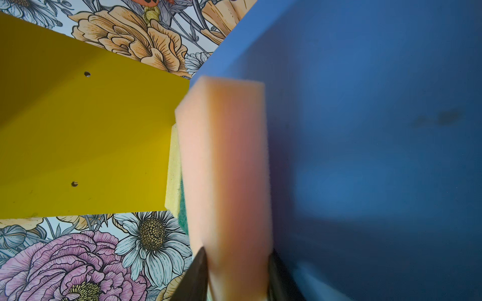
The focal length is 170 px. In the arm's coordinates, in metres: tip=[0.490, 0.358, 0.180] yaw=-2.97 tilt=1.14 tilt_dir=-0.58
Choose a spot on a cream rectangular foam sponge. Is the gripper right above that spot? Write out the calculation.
Cream rectangular foam sponge: at (221, 109)
Spot straight below the gripper: (263, 249)
Error right in the image ~ 0.029 m (as if seen from straight overhead; perspective puts the point's pixel left of the landing spot)
Error up in the image ~ 0.063 m
Image right, in the arm's axes = (cos(yaw), sin(yaw)) = (cos(-2.97), sin(-2.97)) = (-0.985, -0.171)
Image up, in the arm's axes = (-sin(yaw), cos(yaw)) = (0.171, -0.985)
Move = error right * image right + error up * image up = 0.029 * (-0.985, -0.171) + 0.063 * (0.171, -0.985) = (-0.018, -0.067) m
Goal = tip + move = (0.490, 0.358) + (-0.018, -0.067) = (0.472, 0.291) m
Length of the move = sqrt((-0.018)**2 + (-0.067)**2) = 0.069 m
Lined up (within 0.02 m)? 0.069 >= 0.02, so no
